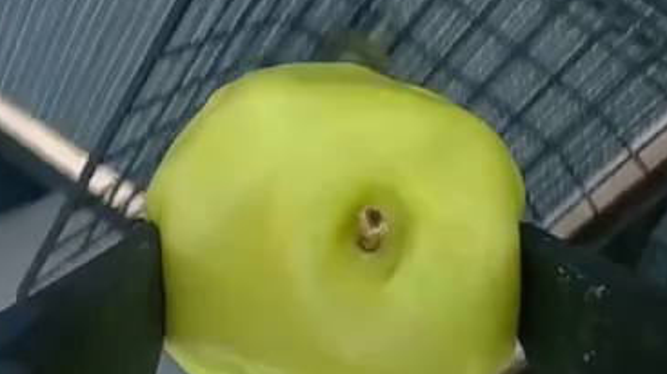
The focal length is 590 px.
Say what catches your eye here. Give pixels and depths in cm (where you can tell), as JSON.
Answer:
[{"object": "mesh", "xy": [475, 13]}, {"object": "fruit", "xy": [337, 249], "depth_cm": 9.7}]

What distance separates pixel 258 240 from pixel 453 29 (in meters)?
0.238

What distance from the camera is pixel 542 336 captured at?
9.6 centimetres

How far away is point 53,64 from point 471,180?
320 millimetres

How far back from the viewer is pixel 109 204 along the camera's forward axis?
0.391 metres

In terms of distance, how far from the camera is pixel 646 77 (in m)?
0.303

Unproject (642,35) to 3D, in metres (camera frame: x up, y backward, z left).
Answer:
(0.074, -0.293, -0.150)

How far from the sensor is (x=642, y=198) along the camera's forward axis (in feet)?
1.053

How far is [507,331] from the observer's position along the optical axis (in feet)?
0.341

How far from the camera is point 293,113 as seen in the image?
3.98 inches

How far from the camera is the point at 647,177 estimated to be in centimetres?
32.6

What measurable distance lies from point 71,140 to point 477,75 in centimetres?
25.3

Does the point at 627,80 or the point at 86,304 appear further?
the point at 627,80

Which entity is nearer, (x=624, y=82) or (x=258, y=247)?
(x=258, y=247)

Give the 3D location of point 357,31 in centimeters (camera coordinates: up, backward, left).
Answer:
(8.2, -30.9, -1.2)

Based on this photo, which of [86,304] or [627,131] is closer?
[86,304]

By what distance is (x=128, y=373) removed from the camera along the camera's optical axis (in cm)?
8.3

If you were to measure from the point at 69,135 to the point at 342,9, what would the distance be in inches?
7.70
